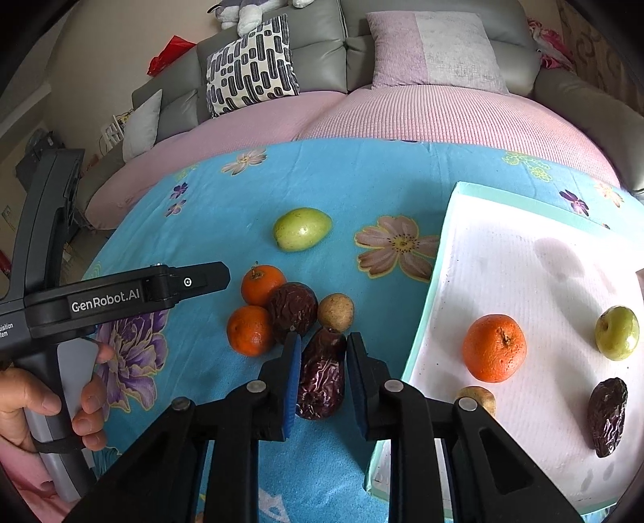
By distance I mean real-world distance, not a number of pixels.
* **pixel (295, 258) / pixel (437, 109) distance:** 412mm
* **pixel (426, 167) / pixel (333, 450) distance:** 287mm
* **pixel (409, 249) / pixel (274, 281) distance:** 110mm
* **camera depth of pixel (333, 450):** 116mm
